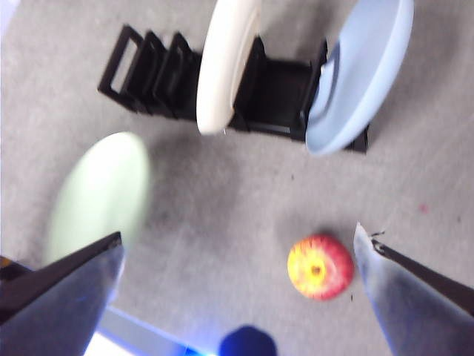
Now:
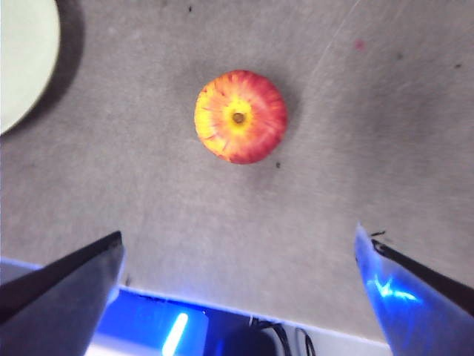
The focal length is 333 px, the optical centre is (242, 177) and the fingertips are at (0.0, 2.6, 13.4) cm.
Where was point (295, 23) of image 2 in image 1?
[370, 189]
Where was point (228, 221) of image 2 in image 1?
[311, 336]
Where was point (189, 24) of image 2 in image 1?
[291, 187]
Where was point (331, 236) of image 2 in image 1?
out of view
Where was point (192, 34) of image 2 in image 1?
[293, 194]
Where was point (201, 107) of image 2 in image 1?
[291, 259]
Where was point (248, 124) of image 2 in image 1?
[322, 275]
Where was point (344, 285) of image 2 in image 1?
out of view
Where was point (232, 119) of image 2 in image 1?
[311, 270]
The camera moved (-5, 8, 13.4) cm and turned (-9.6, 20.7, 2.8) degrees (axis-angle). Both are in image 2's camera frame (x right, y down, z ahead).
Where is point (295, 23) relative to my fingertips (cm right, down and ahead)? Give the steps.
Same point in image 1: (370, 189)
Lens distortion: small
Without the rotation = (370, 189) rotated by (9.6, -20.7, -2.8) degrees = (243, 130)
Shift in y = 130 − 23 = 107 px
Pixels from centre = 130 − 177 = -47 px
Depth = (focal length × move down − pixels from centre × move ahead) / shift = (333 × 8 − (-47) × 13.4) / 107 = (2664 − (-629.8)) / 107 = 3293.8 / 107 = 30.8 cm
Right of the camera = (x − centre x) × depth / focal length = (295 − 242) × 30.8 / 333 = 4.9 cm
Down from the camera = (y − centre y) × depth / focal length = (23 − 177) × 30.8 / 333 = -14.2 cm
From the fingertips = (right, down, depth) − fingertips = (4.9, -14.2, 30.8) − (0.0, 2.6, 13.4) = (4.9, -16.8, 17.4) cm
Would the fingertips close on that exact spot? no
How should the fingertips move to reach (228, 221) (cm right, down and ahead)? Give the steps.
Same point in image 1: (311, 336)
Lens distortion: small
Without the rotation = (311, 336) rotated by (9.6, -20.7, -2.8) degrees = (194, 270)
Shift in y = 270 − 221 = 49 px
Pixels from centre = 270 − 177 = 93 px
Depth = (focal length × move down − pixels from centre × move ahead) / shift = (333 × 8 − 93 × 13.4) / 49 = (2664 − 1246.2) / 49 = 1417.8 / 49 = 28.9 cm
Right of the camera = (x − centre x) × depth / focal length = (228 − 242) × 28.9 / 333 = -1.2 cm
Down from the camera = (y − centre y) × depth / focal length = (221 − 177) × 28.9 / 333 = 3.8 cm
From the fingertips = (right, down, depth) − fingertips = (-1.2, 3.8, 28.9) − (0.0, 2.6, 13.4) = (-1.2, 1.2, 15.5) cm
Would the fingertips close on that exact spot? no
